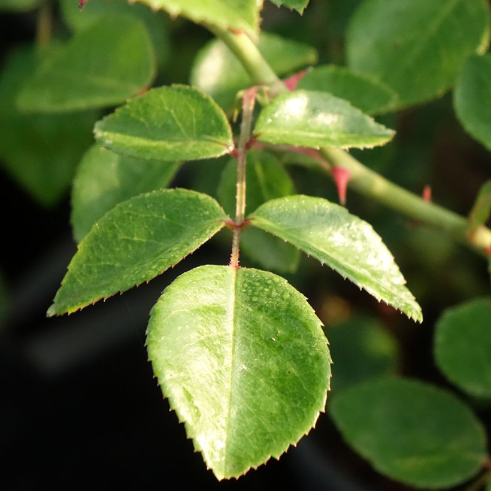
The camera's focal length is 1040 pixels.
narrower than 5 centimeters, the small green leaflet near (238,363)?
[A] No
[B] Yes
B
depth of the small green leaflet near (238,363)
[A] 8.5 centimeters
[B] 15.0 centimeters
[C] 26.5 centimeters
[D] 4.8 centimeters
B
What's the spatial distance between the small green leaflet near (238,363) and the thorny stem near (241,169)?
[A] 0.9 centimeters
[B] 1.4 centimeters
[C] 3.8 centimeters
[D] 2.3 centimeters
C
